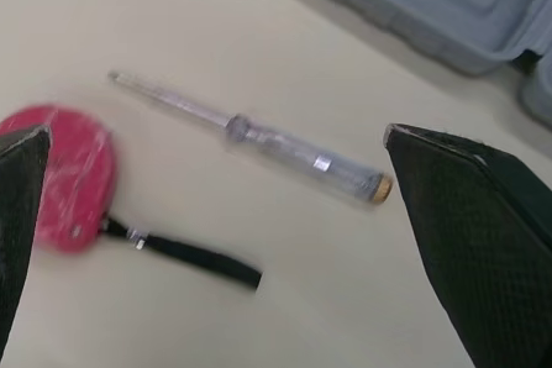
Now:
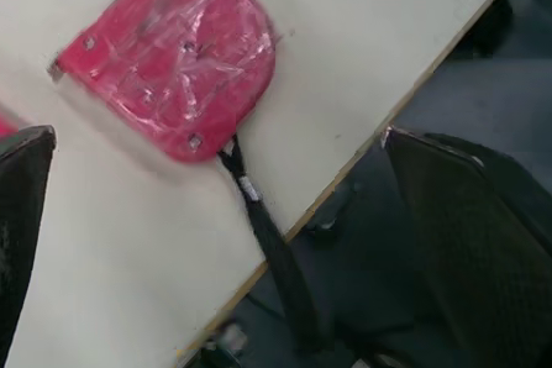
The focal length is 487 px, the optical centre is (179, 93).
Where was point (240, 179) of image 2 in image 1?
moved
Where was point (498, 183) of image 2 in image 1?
on the gripper
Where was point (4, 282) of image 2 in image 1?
on the gripper
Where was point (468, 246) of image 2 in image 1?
on the gripper
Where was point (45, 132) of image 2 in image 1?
on the gripper
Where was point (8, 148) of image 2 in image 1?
on the gripper
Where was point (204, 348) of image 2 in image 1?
out of view
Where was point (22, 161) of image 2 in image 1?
on the gripper
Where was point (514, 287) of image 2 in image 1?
on the gripper
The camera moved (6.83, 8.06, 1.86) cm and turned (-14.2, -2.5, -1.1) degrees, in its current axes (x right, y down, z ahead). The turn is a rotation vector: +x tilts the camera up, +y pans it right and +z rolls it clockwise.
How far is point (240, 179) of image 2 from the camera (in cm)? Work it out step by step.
In image 1: it moved, so can't triangulate
Depth by eye ≈ 15.6 cm
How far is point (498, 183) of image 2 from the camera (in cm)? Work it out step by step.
In image 1: it moves with the camera, so can't triangulate
Depth by eye ≈ 6.9 cm
